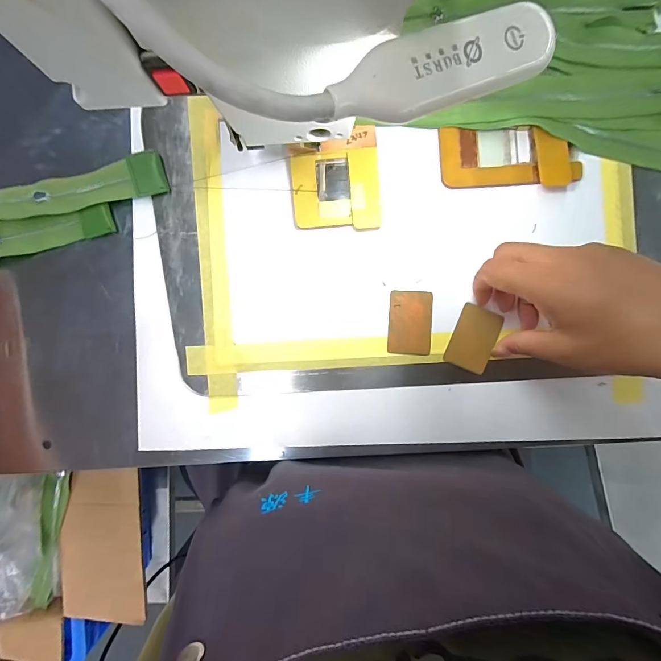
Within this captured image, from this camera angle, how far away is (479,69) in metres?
0.14

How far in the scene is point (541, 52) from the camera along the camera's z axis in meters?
0.15

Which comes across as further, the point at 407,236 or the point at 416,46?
the point at 407,236

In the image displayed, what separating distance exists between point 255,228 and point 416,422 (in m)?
0.21

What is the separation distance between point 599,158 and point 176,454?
16.83 inches

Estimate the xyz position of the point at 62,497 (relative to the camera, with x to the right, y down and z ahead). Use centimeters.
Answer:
(-34.7, 21.6, 46.4)

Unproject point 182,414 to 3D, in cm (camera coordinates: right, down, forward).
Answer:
(-12.1, 6.9, 29.4)

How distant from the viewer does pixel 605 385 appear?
0.29 meters

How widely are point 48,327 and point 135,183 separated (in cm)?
15.0

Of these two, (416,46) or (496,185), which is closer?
(416,46)

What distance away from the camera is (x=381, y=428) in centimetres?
30.3

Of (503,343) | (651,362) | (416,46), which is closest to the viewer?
(416,46)

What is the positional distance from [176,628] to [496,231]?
1.110 feet

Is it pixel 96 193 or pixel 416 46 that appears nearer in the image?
pixel 416 46

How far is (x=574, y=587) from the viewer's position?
0.15 meters

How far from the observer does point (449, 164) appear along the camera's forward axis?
0.29 meters

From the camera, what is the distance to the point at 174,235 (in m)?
0.30

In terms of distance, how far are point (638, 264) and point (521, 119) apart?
0.514 ft

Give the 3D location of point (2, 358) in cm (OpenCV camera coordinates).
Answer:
(-30.4, 2.6, 33.2)

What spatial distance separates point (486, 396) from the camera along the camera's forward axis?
11.46 inches

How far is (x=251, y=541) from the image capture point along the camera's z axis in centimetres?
20.6

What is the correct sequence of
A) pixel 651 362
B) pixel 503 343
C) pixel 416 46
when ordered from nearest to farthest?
pixel 416 46 → pixel 651 362 → pixel 503 343

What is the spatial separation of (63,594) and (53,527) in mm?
93
